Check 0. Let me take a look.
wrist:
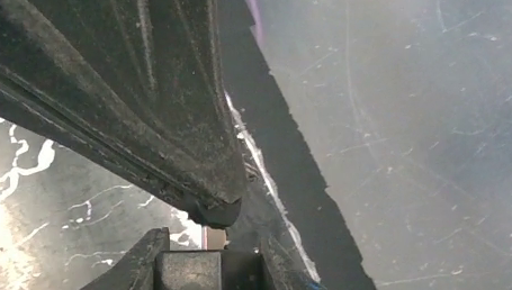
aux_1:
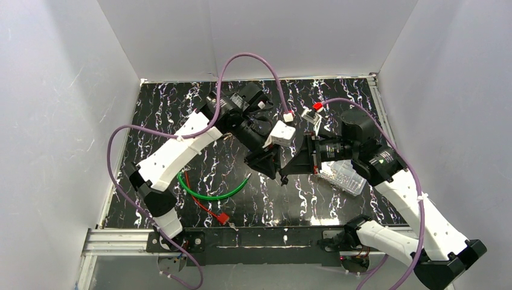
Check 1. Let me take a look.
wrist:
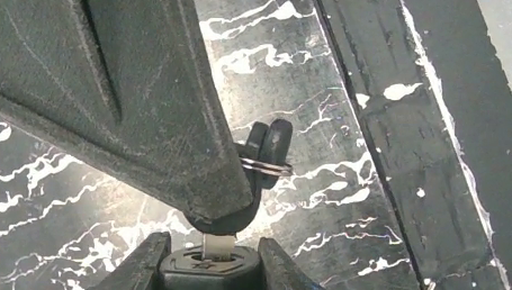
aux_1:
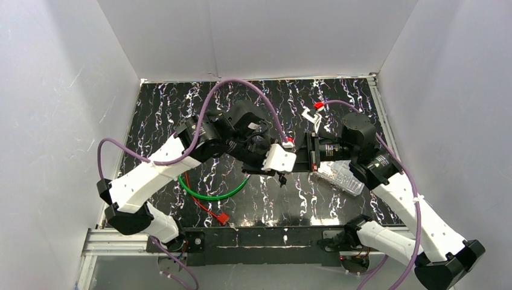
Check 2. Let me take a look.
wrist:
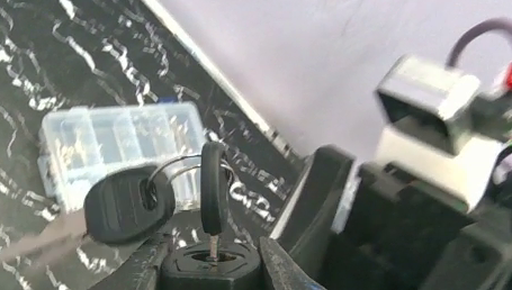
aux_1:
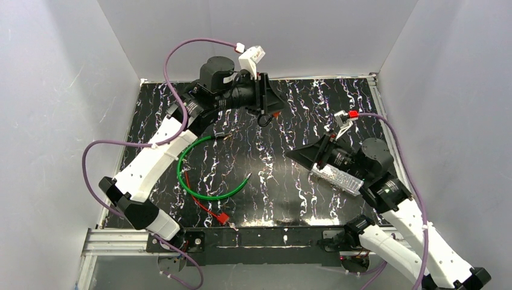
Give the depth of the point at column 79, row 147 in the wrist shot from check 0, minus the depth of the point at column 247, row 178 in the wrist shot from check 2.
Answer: -61.1 cm
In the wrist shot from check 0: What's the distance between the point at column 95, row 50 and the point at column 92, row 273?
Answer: ~35.6 cm
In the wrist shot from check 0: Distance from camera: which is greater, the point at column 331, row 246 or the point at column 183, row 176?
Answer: The point at column 331, row 246
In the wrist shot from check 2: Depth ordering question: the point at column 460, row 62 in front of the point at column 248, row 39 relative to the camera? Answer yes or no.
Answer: Yes
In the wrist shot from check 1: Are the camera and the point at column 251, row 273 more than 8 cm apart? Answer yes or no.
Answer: Yes
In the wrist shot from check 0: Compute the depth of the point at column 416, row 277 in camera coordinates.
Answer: ~49.6 cm
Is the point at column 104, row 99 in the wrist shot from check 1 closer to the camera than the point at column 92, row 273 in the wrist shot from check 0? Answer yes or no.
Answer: Yes
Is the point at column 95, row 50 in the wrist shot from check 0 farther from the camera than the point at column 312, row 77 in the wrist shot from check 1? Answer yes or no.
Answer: No
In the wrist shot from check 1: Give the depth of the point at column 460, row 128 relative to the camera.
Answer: ~42.6 cm
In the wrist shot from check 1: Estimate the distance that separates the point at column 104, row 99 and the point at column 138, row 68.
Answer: ~1.0 cm
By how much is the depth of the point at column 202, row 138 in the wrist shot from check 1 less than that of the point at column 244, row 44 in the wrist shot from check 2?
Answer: 64.0 cm
